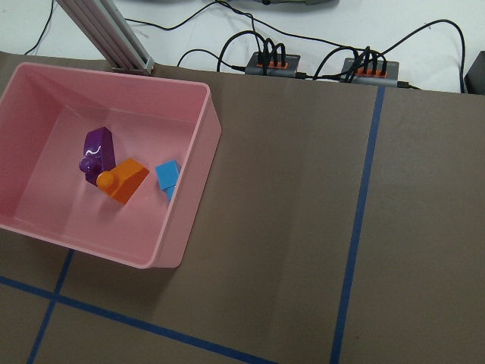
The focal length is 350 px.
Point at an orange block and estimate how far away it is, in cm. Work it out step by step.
Position in the image: (120, 182)
Endpoints: (108, 194), (134, 160)
Span in the image = √((134 − 108)² + (194 − 160)²) = 43 px
Real span ≈ 6.4 cm
Depth = focal length × real span ÷ span in the image = 350 × 6.4 ÷ 43 = 52.1 cm
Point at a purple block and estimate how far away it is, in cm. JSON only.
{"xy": [98, 159], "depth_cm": 51.7}
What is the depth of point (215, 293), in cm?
46.0
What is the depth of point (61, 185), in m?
0.56
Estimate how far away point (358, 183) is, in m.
0.47
